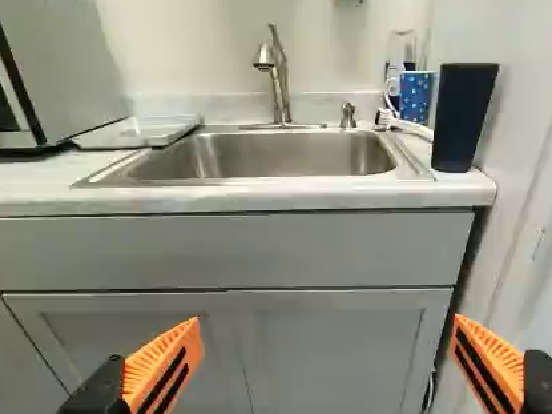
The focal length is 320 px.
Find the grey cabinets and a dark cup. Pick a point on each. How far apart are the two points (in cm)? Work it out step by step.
Grey cabinets: pixel (338, 366), depth ≈ 72.9 cm
Dark cup: pixel (463, 117), depth ≈ 51.4 cm
Difference in the image plane ≈ 52.0 cm
Depth difference = 72.9 - 51.4 = 21.5 cm
Distance = √(difference in the image plane² + depth difference²) = √(52.0² + 21.5²) = 56.3 cm
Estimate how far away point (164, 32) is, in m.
0.880
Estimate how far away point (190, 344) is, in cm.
16.8
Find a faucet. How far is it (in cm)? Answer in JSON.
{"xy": [281, 75], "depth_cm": 83.8}
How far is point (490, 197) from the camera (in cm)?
51.9
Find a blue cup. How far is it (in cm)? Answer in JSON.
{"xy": [416, 97], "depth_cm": 82.1}
